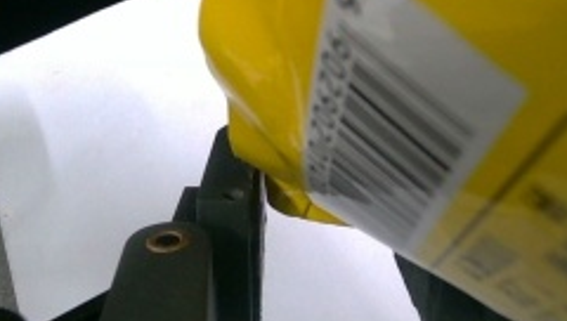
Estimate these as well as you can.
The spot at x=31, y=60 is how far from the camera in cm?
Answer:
37.7 cm
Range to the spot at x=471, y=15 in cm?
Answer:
4.3 cm
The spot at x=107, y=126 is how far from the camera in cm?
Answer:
31.7 cm
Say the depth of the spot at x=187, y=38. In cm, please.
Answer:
36.0 cm
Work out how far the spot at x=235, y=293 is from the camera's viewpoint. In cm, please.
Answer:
8.7 cm
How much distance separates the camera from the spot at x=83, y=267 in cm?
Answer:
25.5 cm
